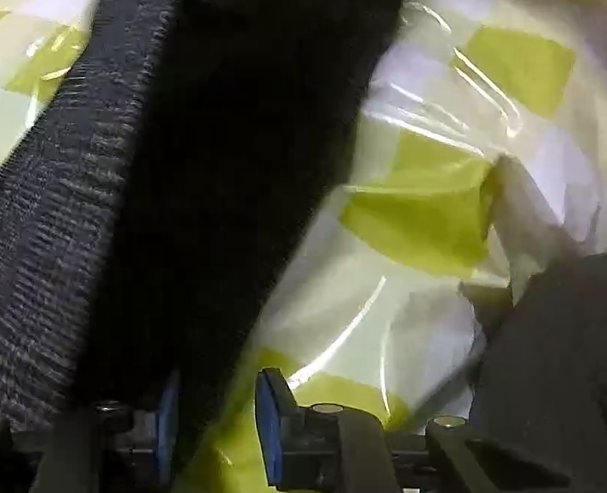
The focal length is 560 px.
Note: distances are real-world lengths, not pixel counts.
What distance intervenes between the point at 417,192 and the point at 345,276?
0.140 ft

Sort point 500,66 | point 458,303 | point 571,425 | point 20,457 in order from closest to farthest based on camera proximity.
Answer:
point 20,457 → point 571,425 → point 458,303 → point 500,66

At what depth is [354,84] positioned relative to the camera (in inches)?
9.34

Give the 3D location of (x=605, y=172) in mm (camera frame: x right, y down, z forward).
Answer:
(140, -33, 229)

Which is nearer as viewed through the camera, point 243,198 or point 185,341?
point 185,341

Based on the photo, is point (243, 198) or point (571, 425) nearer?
point (571, 425)

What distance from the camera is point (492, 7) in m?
0.278

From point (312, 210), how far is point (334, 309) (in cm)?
4.0

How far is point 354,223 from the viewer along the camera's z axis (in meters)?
0.204

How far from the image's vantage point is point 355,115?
22.8cm

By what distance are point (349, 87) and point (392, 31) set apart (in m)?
0.051

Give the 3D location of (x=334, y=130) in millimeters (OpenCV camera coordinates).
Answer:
(13, -47, 224)

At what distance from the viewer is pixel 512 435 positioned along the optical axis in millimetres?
174

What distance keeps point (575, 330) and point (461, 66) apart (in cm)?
12.9

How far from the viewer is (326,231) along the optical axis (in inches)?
7.99

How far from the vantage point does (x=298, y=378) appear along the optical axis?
0.177 metres

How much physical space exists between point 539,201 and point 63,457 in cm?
19.9

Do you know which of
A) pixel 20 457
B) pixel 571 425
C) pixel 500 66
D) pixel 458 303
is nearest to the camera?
pixel 20 457

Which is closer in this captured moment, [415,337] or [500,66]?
[415,337]

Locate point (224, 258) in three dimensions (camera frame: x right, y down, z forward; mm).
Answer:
(-27, 4, 195)

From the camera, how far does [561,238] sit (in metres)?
0.219

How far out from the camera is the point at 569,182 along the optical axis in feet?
0.727
